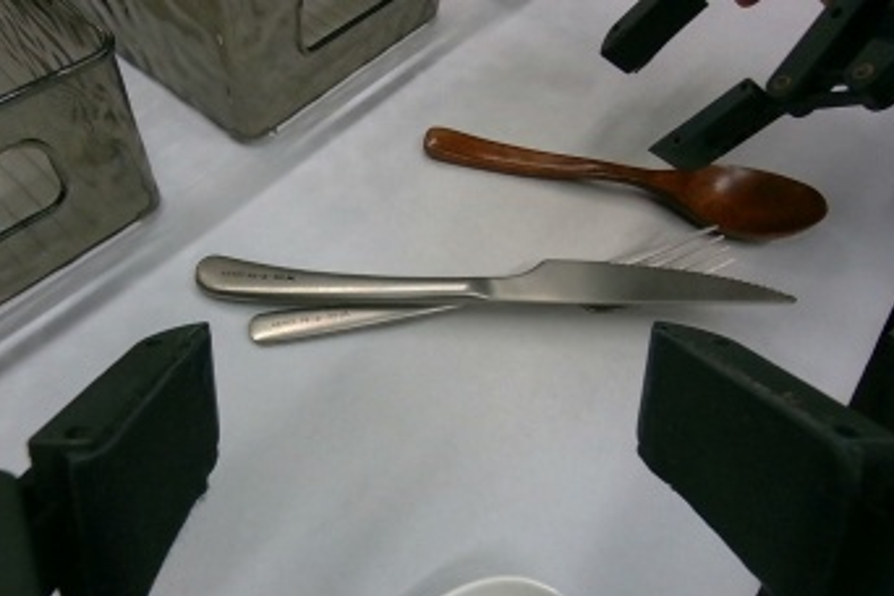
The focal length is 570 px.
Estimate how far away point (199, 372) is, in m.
0.091
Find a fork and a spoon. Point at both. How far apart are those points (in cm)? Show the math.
Fork: at (696, 254), depth ≈ 25.6 cm
Spoon: at (759, 205), depth ≈ 25.2 cm
Offset across the image ≈ 3.4 cm
Depth offset = 25.6 − 25.2 = 0.4 cm
Distance = √(offset across the image² + depth offset²) = √(3.4² + 0.4²) = 3.4 cm
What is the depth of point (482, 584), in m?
0.173
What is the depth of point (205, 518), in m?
0.182
